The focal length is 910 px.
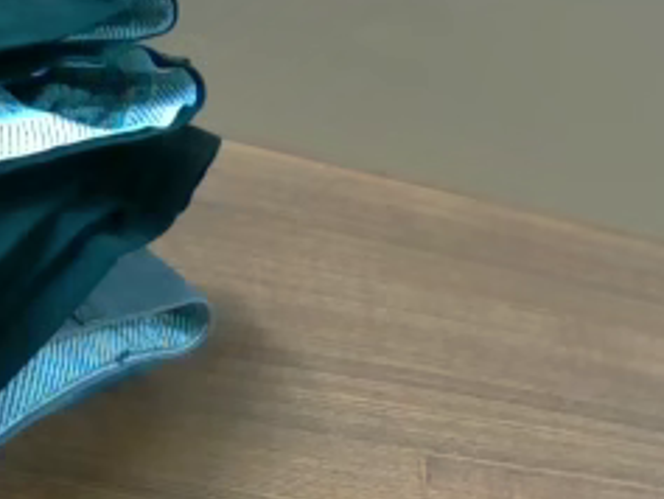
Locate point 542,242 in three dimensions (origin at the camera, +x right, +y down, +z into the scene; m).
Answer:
(0.140, -0.004, 0.597)

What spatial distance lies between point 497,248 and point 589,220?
106 millimetres

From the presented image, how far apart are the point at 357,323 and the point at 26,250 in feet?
0.82

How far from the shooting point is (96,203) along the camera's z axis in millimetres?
256

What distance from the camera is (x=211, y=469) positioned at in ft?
1.14

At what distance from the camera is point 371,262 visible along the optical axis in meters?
0.52

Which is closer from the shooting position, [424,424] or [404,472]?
[404,472]

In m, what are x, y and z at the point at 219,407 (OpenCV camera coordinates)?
(-0.046, 0.066, 0.379)

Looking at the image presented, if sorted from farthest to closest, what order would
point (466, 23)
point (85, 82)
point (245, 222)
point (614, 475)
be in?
point (466, 23)
point (245, 222)
point (614, 475)
point (85, 82)

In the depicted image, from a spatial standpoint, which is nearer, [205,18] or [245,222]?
[245,222]

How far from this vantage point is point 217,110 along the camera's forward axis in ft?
2.01

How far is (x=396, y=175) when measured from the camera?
0.63m

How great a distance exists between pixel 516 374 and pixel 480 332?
3.6 centimetres

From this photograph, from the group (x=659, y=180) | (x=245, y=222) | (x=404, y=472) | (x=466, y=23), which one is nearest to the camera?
(x=404, y=472)

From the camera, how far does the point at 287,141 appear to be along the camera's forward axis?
620mm

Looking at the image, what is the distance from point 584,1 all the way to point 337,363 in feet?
0.97

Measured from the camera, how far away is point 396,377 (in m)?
0.43

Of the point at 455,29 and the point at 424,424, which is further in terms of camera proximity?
the point at 455,29

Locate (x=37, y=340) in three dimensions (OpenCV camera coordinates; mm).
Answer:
(-72, 22, 227)

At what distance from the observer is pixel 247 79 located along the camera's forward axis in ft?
1.97

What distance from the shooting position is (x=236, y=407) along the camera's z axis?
0.38 m

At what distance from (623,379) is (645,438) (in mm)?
47

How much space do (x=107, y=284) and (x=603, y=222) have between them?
0.42 m
